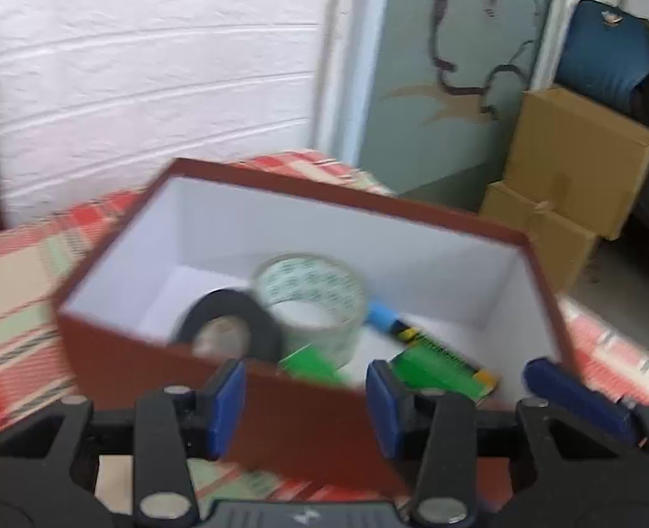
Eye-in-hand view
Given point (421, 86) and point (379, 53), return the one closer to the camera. point (379, 53)
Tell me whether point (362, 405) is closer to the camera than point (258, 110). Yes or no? Yes
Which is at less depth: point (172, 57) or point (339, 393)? point (339, 393)
